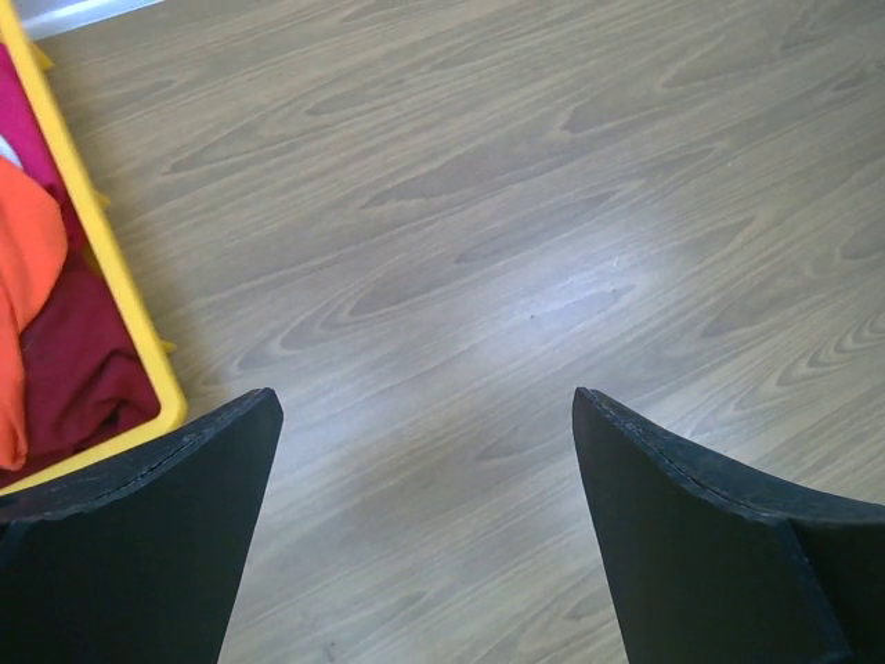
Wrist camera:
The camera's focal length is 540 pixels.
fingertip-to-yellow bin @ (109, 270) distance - 297 mm
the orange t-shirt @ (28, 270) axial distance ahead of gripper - 166 mm
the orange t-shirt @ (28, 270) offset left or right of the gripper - 257 mm left
